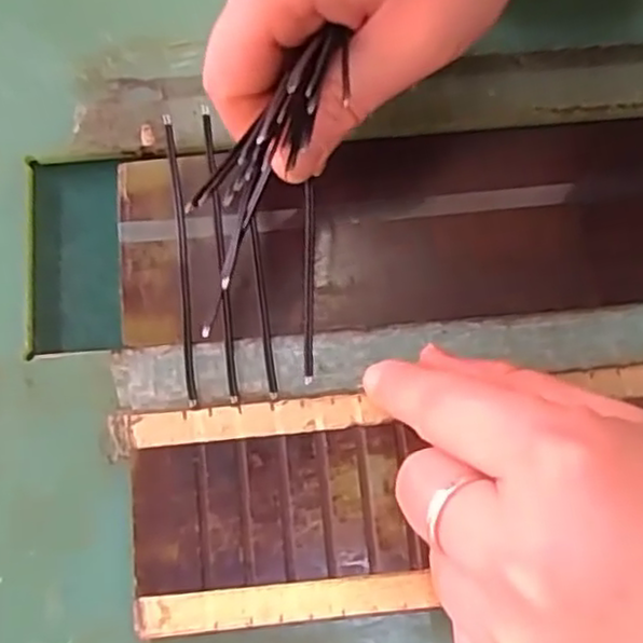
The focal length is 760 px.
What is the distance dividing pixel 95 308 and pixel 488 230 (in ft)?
0.44

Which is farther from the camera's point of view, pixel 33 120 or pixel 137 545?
pixel 33 120

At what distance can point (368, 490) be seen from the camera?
0.23m

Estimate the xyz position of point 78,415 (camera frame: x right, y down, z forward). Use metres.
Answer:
(-0.076, 0.029, 0.235)

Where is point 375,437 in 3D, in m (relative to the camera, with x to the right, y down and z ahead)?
(0.017, 0.035, 0.231)

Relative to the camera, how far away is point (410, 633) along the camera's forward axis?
222 millimetres

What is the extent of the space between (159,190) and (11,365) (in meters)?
0.07

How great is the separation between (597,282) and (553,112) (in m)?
0.06

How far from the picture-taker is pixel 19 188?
255 millimetres

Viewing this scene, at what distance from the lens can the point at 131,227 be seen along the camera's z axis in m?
0.25

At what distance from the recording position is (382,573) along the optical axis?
221mm

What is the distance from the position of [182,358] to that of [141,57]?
4.34 inches

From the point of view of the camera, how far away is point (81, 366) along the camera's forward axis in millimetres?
239

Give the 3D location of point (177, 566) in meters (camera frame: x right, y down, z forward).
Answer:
(-0.042, 0.071, 0.220)

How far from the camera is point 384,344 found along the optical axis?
24.4cm

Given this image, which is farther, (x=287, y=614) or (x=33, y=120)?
(x=33, y=120)

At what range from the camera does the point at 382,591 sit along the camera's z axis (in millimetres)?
219

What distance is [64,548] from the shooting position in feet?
0.74

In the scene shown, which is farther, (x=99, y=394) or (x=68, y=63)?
(x=68, y=63)

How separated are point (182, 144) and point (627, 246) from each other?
0.15m

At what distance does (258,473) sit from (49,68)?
0.16 meters
